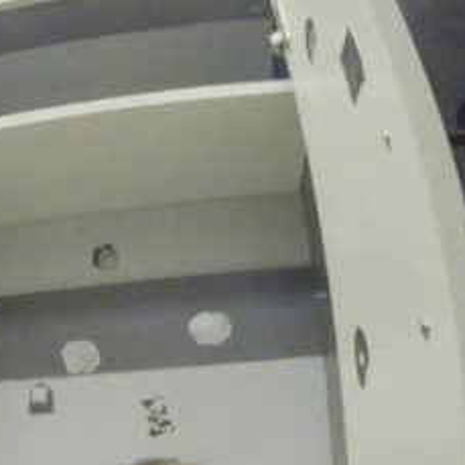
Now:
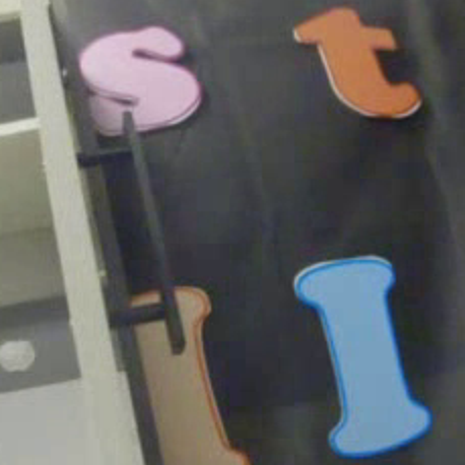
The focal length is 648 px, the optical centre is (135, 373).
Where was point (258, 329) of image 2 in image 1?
hidden
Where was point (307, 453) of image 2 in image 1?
out of view
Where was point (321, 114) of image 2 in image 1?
out of view
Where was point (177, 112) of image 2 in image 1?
hidden
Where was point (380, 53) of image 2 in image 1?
out of view
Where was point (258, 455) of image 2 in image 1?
hidden
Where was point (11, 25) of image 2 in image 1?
out of view
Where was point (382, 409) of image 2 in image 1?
out of view
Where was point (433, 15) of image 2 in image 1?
out of view
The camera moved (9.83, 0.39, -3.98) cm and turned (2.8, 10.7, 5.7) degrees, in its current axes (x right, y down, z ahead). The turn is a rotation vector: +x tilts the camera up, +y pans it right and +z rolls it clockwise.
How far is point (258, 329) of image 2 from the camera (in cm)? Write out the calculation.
Same point in image 1: hidden, so can't triangulate
Depth: about 89.2 cm
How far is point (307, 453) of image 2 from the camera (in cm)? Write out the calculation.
Same point in image 1: out of view, so can't triangulate
Depth: about 87.8 cm
